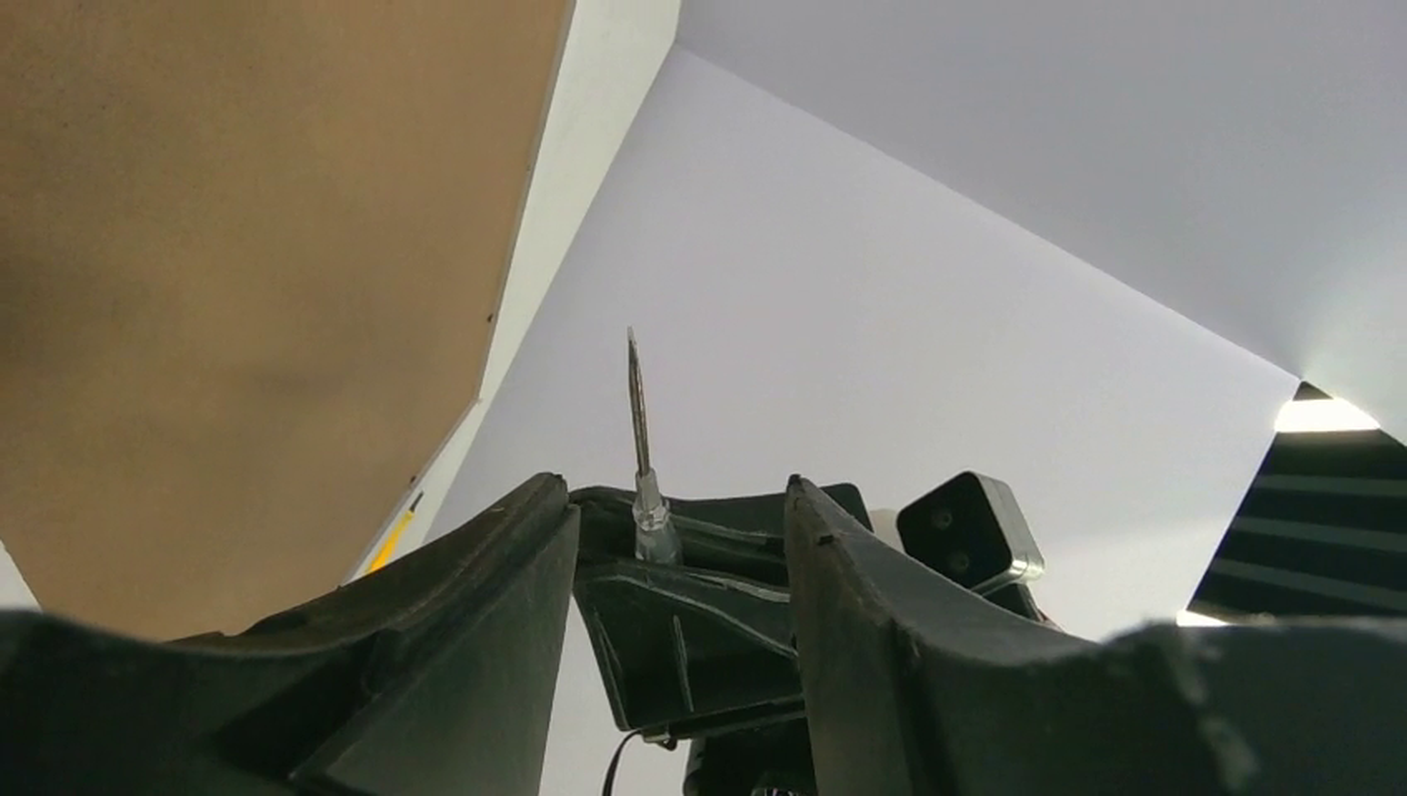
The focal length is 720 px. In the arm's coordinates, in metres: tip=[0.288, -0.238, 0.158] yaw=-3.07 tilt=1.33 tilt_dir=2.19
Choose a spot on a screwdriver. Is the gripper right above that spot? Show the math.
Screwdriver: at (657, 539)
Going straight down, the gripper lands at: (63, 222)
Offset right in the image ≈ -0.035 m, ignoring height (the point only appears right of the landing spot because of the viewpoint)
Offset up in the image ≈ -0.047 m
Image right, in the arm's axes = (cos(yaw), sin(yaw)) = (cos(-3.07), sin(-3.07)) = (-0.997, -0.072)
Image up, in the arm's axes = (-sin(yaw), cos(yaw)) = (0.072, -0.997)
Move = offset right × image right + offset up × image up = -0.035 × (-0.997, -0.072) + (-0.047) × (0.072, -0.997) = (0.032, 0.049) m
New position = tip + move = (0.288, -0.238) + (0.032, 0.049) = (0.320, -0.189) m
Distance to move = √(0.032² + 0.049²) = 0.059 m
Lined up (within 0.02 m)? 0.059 ≥ 0.02, so no
